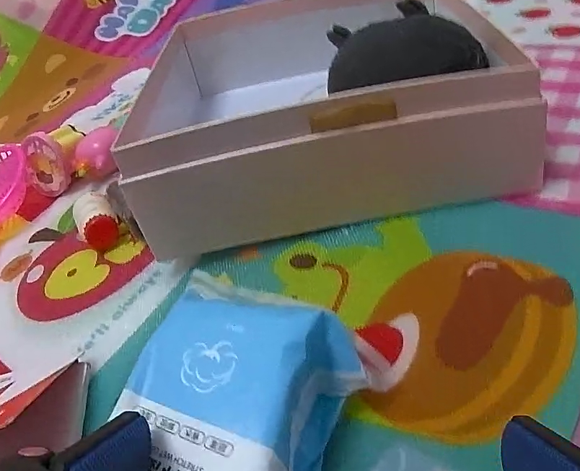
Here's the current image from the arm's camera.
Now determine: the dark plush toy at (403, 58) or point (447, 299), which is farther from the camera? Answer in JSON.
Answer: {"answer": "dark plush toy at (403, 58)"}
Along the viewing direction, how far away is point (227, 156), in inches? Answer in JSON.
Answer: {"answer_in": 9.2}
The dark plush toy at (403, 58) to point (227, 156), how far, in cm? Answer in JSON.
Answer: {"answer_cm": 11.0}
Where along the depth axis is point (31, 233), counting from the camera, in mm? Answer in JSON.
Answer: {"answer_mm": 383}
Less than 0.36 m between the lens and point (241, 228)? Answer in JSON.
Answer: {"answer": true}
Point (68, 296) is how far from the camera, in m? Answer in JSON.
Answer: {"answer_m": 0.299}
